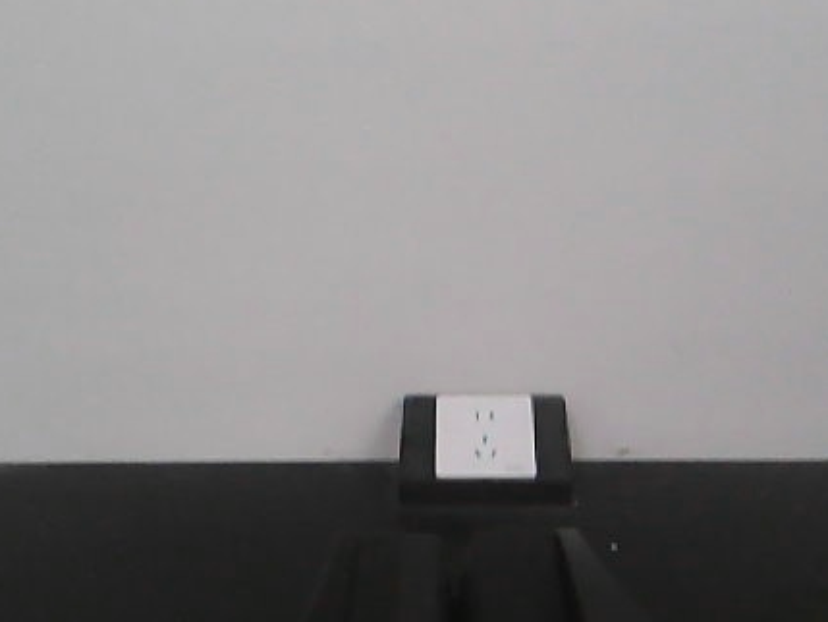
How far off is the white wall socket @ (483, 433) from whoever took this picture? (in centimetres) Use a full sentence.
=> The camera is separated from the white wall socket @ (483, 433) by 82.4 centimetres.
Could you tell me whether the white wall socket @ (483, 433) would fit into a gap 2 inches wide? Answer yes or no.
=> No
